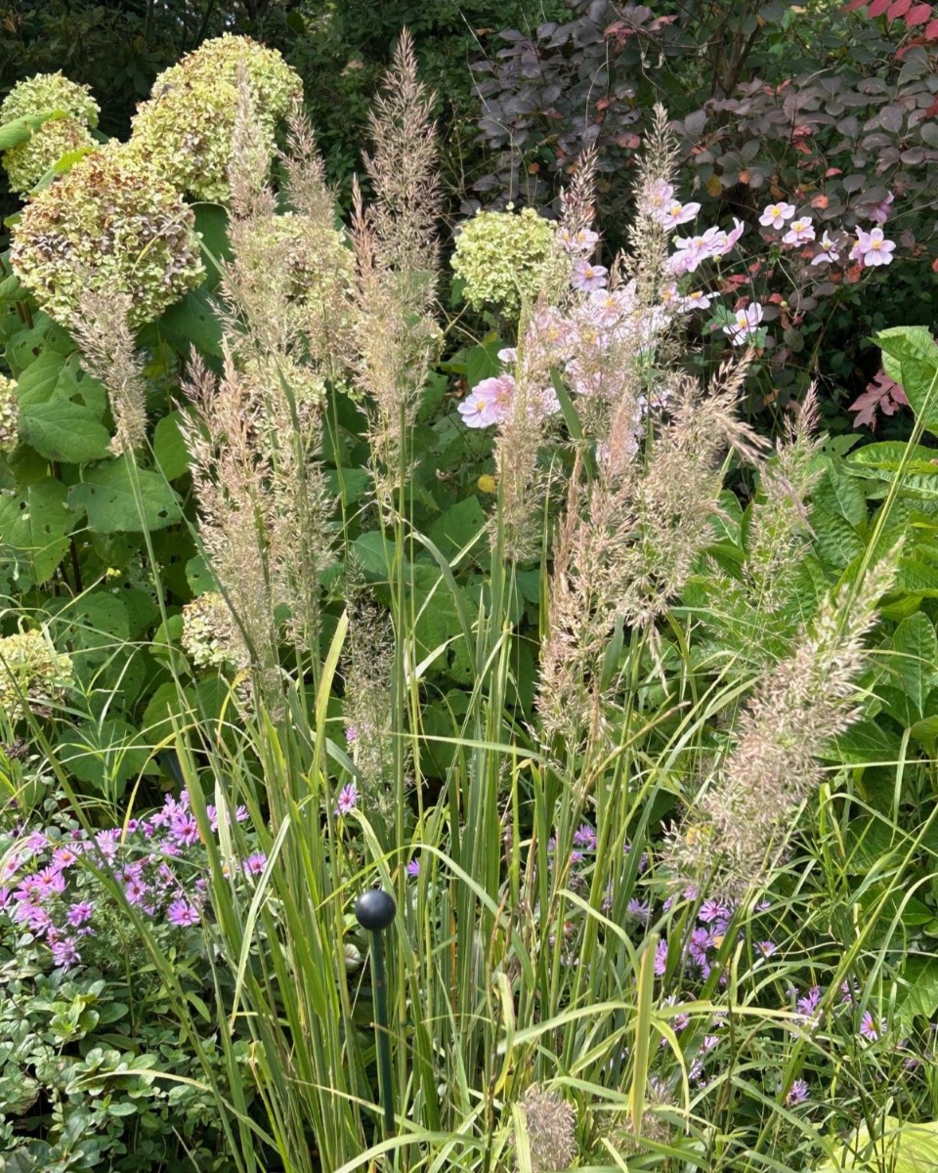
Between the black garden stake located at x=376, y=923 and the browning hydrangea flower head located at x=106, y=239, which is further from where the shot was taken?
A) the black garden stake B) the browning hydrangea flower head
-> B
Between pixel x=792, y=721 and pixel x=520, y=251, which is further from where the shot was taken?
A) pixel x=792, y=721 B) pixel x=520, y=251
-> B
Between pixel x=641, y=118 and pixel x=106, y=211, which is further from where the shot was taken?
A) pixel x=641, y=118 B) pixel x=106, y=211
-> A
How far are the large green leaf located at x=122, y=499 and the black garden stake located at x=376, y=923 from each other?
A) 0.82 meters B) 1.21 meters C) 1.78 meters
-> A
